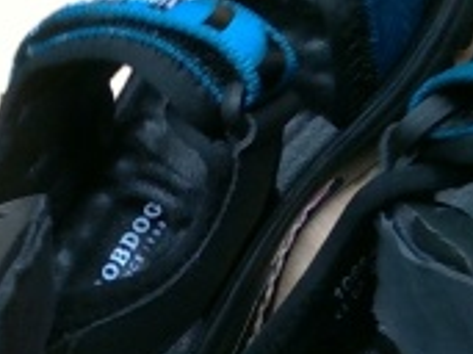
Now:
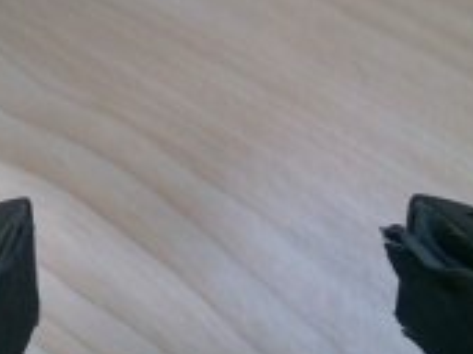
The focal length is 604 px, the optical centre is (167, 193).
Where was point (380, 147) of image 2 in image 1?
out of view
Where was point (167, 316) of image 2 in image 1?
out of view
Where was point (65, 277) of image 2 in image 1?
out of view
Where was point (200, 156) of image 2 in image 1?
out of view
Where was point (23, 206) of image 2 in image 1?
on the gripper
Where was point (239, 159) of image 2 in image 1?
out of view
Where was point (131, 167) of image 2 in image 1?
out of view
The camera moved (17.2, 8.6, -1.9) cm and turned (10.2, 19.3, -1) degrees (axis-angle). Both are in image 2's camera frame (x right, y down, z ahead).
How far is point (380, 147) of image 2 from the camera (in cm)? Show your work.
Same point in image 1: out of view, so can't triangulate
Estimated depth ≈ 15.8 cm
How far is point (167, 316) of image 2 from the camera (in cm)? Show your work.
Same point in image 1: out of view, so can't triangulate
Estimated depth ≈ 13.6 cm
